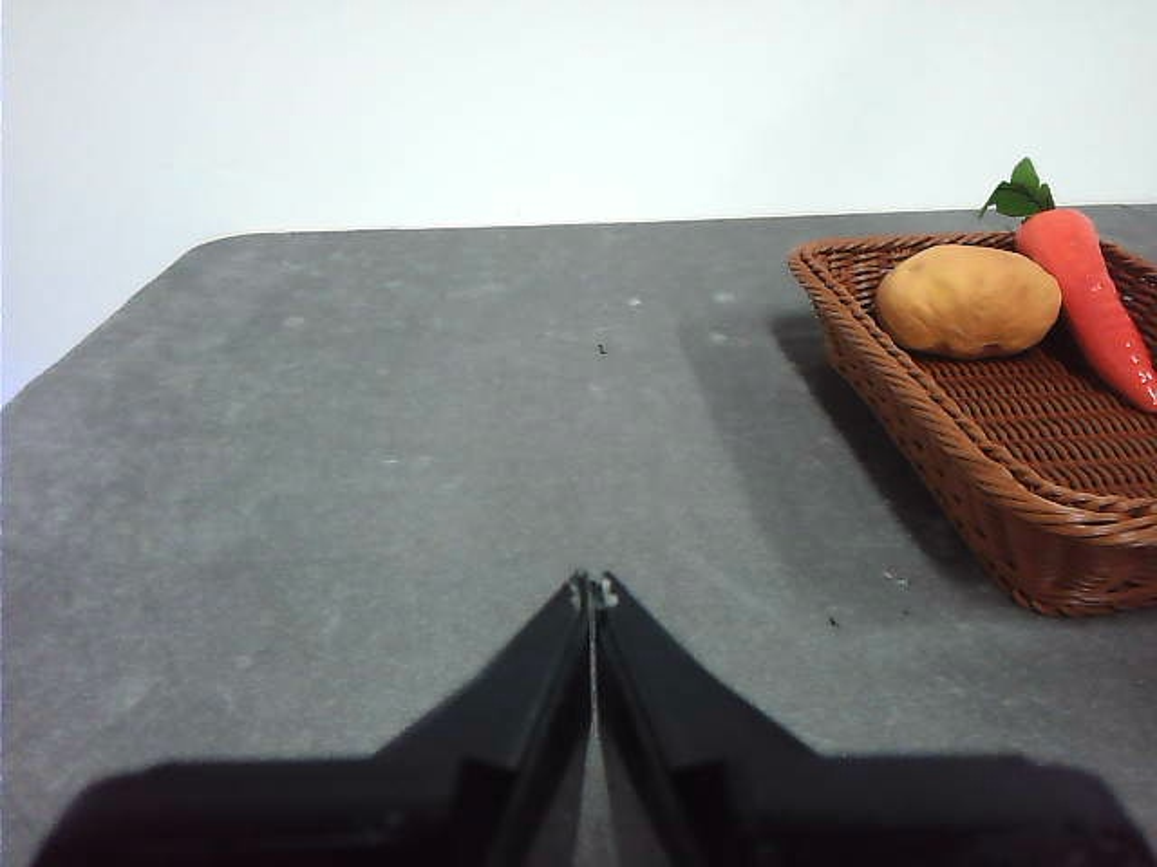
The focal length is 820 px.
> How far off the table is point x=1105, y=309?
4.8 cm
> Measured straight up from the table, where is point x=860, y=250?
5.5 cm
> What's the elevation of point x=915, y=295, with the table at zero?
4.9 cm
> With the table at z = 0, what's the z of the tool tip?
13.0 cm
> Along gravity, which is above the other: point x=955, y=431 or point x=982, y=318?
Point x=955, y=431
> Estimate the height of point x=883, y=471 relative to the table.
0.0 cm
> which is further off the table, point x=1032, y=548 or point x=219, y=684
Point x=1032, y=548
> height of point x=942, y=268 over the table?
6.3 cm
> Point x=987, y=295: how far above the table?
5.4 cm
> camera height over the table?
22.1 cm
